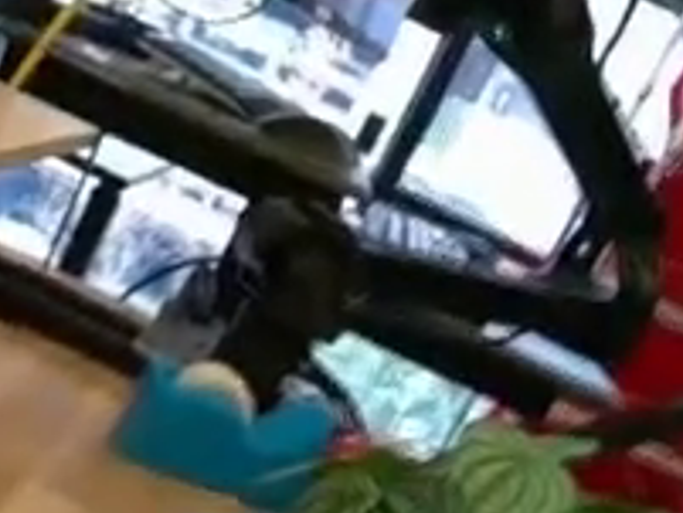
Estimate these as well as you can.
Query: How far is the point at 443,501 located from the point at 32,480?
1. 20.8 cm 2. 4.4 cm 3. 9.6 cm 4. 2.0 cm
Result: 1.
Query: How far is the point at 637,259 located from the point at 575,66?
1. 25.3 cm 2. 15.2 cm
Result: 2.
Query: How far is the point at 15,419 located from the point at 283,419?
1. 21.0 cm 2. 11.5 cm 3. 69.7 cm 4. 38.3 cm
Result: 1.
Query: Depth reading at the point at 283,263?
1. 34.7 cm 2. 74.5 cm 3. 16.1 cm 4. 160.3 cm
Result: 2.
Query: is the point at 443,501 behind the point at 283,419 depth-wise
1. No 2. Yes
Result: 1.
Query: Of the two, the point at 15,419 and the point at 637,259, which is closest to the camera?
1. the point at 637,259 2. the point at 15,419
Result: 2.
